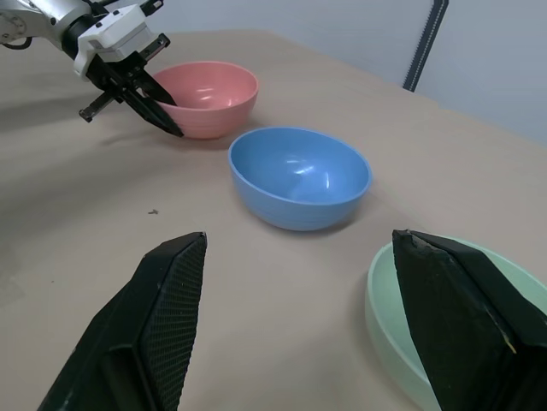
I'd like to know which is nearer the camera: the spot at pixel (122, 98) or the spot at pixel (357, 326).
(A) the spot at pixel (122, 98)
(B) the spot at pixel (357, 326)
B
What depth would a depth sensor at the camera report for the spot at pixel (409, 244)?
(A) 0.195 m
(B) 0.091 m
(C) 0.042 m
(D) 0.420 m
B
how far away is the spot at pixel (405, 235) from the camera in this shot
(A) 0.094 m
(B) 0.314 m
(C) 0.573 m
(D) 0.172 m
A
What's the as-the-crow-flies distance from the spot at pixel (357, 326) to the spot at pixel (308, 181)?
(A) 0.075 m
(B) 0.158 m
B
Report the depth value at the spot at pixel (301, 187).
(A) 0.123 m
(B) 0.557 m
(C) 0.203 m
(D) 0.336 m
D
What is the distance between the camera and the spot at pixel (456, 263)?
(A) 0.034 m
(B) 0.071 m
B
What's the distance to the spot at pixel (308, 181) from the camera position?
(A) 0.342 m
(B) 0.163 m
A
